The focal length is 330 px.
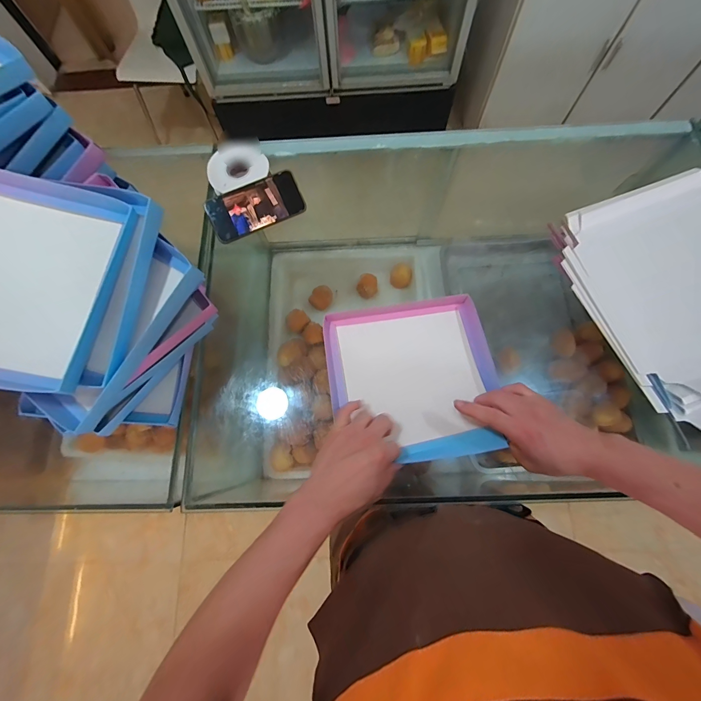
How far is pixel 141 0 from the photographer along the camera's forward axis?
1559 millimetres

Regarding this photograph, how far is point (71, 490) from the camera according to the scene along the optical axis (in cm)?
80.4

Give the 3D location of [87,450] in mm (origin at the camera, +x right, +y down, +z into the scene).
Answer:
(-592, 226, 741)

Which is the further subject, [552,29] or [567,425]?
[552,29]

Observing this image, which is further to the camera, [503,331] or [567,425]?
[503,331]

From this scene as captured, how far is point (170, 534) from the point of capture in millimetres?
1373

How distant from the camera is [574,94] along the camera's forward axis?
1.509 metres

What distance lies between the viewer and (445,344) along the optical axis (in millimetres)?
509

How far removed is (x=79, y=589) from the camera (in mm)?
1372

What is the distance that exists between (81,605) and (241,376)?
1.390 m

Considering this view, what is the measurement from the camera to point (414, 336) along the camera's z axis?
20.39 inches

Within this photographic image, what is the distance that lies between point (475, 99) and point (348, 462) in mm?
1992

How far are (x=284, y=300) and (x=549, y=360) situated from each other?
697 millimetres

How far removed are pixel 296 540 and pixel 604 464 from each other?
349mm

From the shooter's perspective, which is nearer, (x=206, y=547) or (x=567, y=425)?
(x=567, y=425)

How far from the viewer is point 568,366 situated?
2.668 ft

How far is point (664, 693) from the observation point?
6.69 inches

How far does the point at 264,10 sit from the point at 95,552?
2.376 metres

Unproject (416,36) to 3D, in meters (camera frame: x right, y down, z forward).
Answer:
(0.289, -1.368, 1.431)

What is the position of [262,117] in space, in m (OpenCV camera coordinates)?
(-0.456, -1.203, 1.698)

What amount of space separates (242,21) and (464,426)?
72.37 inches

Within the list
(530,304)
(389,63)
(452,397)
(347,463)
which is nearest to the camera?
(347,463)

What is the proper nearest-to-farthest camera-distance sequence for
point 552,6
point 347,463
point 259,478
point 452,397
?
point 347,463, point 452,397, point 259,478, point 552,6
